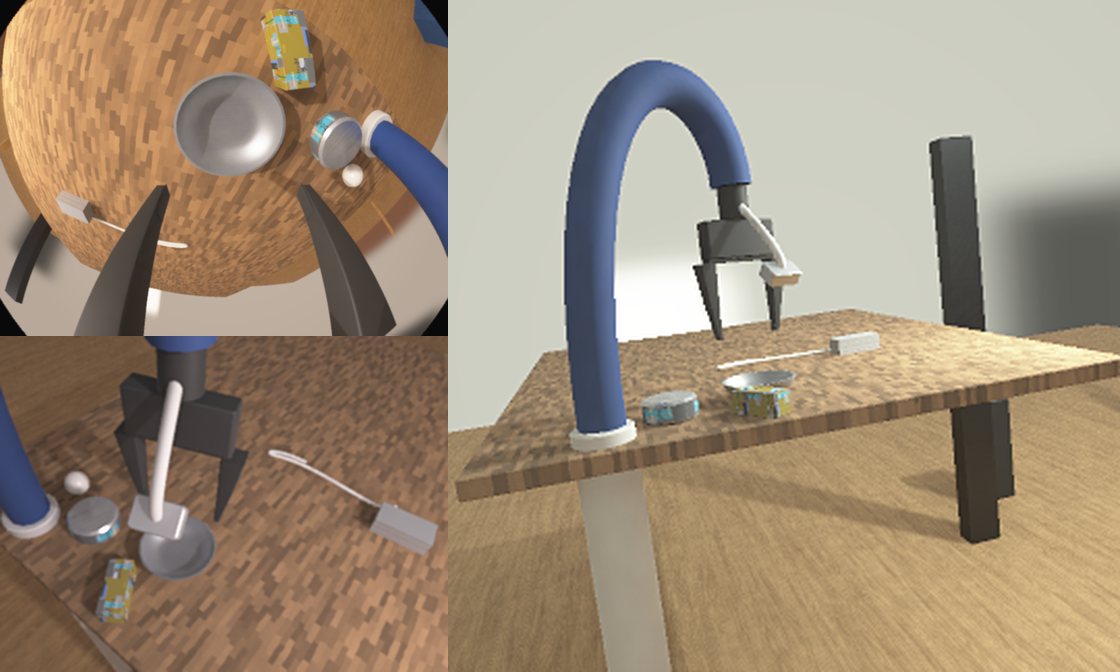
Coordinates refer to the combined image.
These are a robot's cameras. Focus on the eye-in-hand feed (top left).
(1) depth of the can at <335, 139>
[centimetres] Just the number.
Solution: 17.3
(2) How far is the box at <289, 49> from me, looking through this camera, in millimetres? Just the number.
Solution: 113
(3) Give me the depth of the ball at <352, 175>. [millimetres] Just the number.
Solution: 216
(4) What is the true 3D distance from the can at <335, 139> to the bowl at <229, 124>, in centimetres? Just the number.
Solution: 14.0
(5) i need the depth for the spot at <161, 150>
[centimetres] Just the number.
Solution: 21.2
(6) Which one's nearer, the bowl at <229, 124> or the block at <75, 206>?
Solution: bowl
